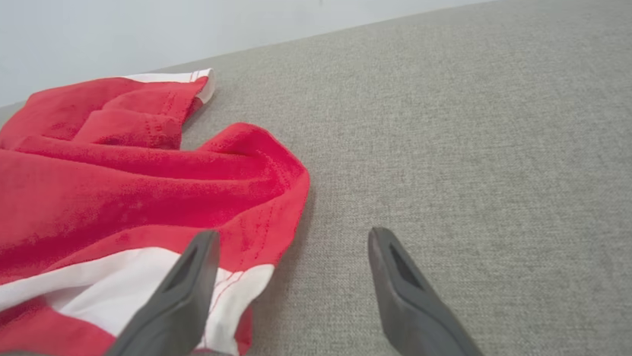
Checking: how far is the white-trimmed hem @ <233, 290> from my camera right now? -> 0.131 m
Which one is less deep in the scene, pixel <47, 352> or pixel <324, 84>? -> pixel <47, 352>
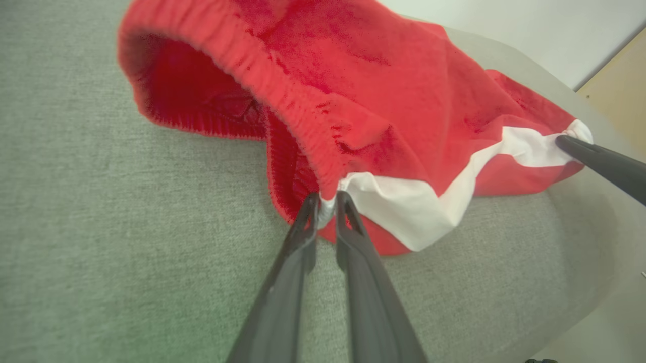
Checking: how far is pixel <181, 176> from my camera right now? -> 0.121 m
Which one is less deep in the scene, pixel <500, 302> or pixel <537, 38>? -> pixel <500, 302>
